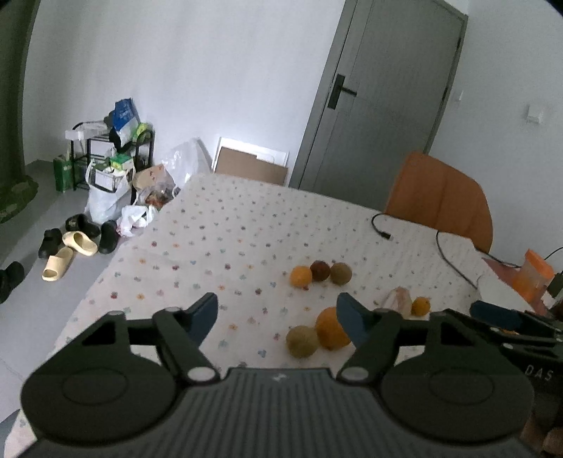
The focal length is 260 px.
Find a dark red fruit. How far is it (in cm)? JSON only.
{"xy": [320, 270], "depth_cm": 30.2}
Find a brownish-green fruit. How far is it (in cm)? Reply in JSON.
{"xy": [340, 273], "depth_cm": 30.9}
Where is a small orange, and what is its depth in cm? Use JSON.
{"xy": [420, 305], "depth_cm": 29.1}
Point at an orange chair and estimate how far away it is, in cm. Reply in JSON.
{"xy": [440, 197], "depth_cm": 76.5}
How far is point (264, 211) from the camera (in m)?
0.424
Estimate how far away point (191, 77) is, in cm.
142.0
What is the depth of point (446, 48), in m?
1.219
